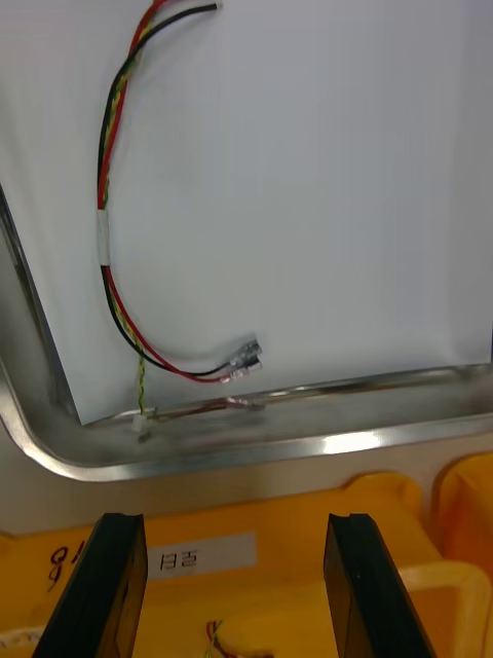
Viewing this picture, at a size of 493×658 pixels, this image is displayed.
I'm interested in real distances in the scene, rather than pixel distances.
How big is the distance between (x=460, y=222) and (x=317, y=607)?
18.1 cm

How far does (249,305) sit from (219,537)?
5.15 inches

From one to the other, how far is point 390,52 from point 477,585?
0.758 feet

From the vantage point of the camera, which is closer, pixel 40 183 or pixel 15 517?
pixel 40 183

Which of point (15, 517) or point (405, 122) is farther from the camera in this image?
point (15, 517)

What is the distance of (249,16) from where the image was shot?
14.8 centimetres

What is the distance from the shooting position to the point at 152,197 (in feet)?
0.56

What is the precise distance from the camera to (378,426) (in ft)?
0.62

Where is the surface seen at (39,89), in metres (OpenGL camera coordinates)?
(-0.076, 0.092, -0.154)

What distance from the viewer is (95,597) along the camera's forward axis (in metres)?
0.08

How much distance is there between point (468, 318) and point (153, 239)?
0.16 metres

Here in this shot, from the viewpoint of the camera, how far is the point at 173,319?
0.19 meters

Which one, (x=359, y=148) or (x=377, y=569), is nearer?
(x=377, y=569)

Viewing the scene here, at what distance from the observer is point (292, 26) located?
0.489ft

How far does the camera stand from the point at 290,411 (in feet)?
0.66

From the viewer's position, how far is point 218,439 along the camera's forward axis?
0.20 metres

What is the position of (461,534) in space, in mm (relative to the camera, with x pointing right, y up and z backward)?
(133, -122, -238)

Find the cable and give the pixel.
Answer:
[103, 239]
